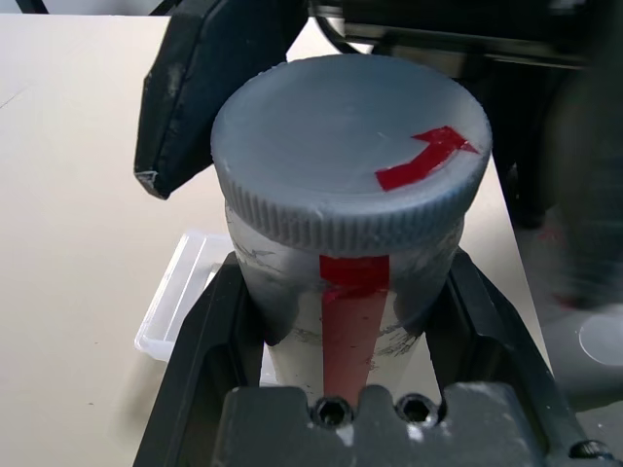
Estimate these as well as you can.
Q1. What's the grasp width for the grey cap at column 341, row 145? Give it in mm. Just the number. If something is missing from the image, reply "skip".
A1. 50

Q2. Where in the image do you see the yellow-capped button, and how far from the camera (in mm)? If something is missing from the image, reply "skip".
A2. skip

Q3. Find a bottle. Give the pixel, then the depth in mm. If something is missing from the image, reply "skip".
A3. column 350, row 311, 80 mm

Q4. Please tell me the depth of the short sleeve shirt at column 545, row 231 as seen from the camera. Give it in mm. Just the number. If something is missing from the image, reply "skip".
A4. skip

